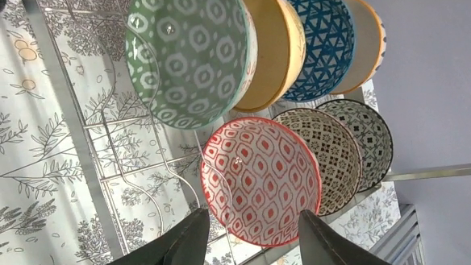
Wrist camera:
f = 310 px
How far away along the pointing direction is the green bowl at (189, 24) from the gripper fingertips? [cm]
17.3
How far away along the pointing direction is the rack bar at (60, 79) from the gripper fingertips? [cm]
14.7
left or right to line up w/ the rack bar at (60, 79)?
left
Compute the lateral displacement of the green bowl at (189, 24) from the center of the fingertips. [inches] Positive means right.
-2.1
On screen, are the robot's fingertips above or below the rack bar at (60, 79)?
below
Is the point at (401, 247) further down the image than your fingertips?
yes
